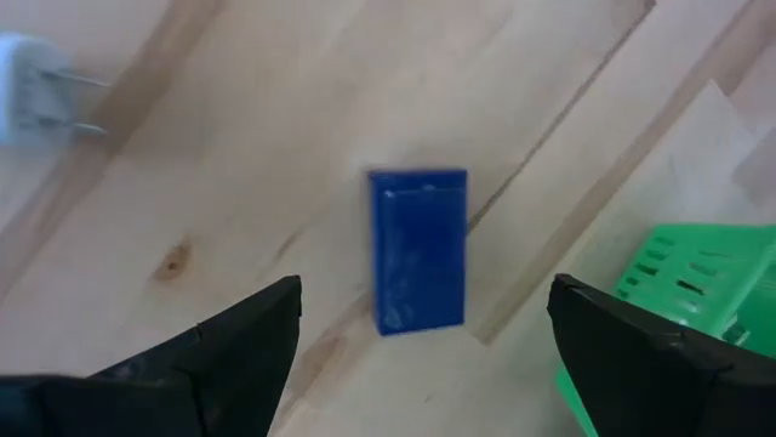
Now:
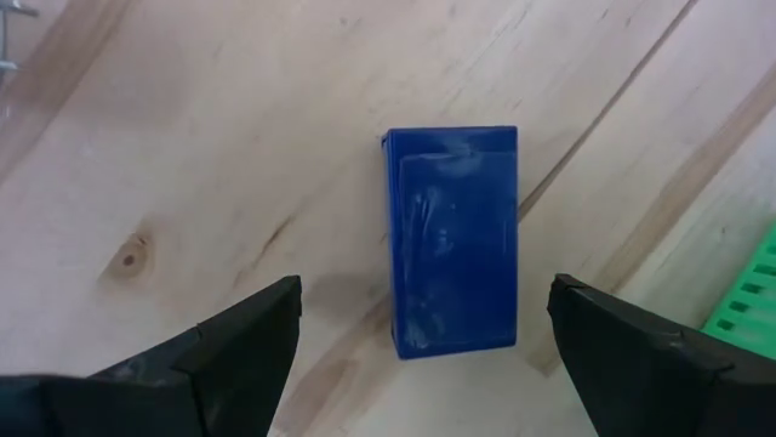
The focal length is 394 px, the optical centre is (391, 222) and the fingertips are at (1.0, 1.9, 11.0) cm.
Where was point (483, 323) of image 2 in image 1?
[440, 309]
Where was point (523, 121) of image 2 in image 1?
[471, 162]
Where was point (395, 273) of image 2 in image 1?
[378, 275]
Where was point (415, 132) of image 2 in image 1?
[393, 175]
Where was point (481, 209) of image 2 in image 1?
[441, 229]
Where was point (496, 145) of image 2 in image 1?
[452, 183]
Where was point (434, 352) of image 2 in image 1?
[405, 330]
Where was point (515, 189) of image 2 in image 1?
[465, 214]
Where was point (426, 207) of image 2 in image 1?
[401, 228]
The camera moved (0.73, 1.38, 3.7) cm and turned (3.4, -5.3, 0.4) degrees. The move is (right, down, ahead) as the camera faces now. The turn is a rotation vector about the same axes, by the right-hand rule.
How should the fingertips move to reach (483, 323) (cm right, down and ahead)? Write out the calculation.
Match in image 1: (440, 309)
Lens distortion: small
Corrected for the turn = (440, 309) rotated by (-3.4, 5.3, -0.4) degrees = (479, 335)
Parallax in y = 335 - 323 = 12 px
Pixels from centre = 335 - 222 = 113 px
Depth = (focal length · move down - pixels from centre · move ahead) / parallax = (394 · 1.38 - 113 · 3.7) / 12 = (543.72 - 418.1) / 12 = 125.62 / 12 = 10.5 cm
Right of the camera = (x - centre x) · depth / focal length = (483 - 391) · 10.5 / 394 = 2.5 cm
Down from the camera = (y - centre y) · depth / focal length = (323 - 222) · 10.5 / 394 = 2.7 cm
From the fingertips = (right, down, depth) - fingertips = (2.5, 2.7, 10.5) - (1.0, 1.9, 11.0) = (1.5, 0.8, -0.5) cm
Between the fingers? yes
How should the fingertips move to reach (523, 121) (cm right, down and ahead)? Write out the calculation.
Match in image 1: (471, 162)
Lens distortion: small
Corrected for the turn = (471, 162) rotated by (-3.4, 5.3, -0.4) degrees = (509, 184)
Parallax in y = 184 - 121 = 63 px
Pixels from centre = 184 - 222 = -38 px
Depth = (focal length · move down - pixels from centre · move ahead) / parallax = (394 · 1.38 - (-38) · 3.7) / 63 = (543.72 - (-140.6)) / 63 = 684.32 / 63 = 10.9 cm
Right of the camera = (x - centre x) · depth / focal length = (523 - 391) · 10.9 / 394 = 3.7 cm
Down from the camera = (y - centre y) · depth / focal length = (121 - 222) · 10.9 / 394 = -2.8 cm
From the fingertips = (right, down, depth) - fingertips = (3.7, -2.8, 10.9) - (1.0, 1.9, 11.0) = (2.7, -4.7, -0.1) cm
Between the fingers? no
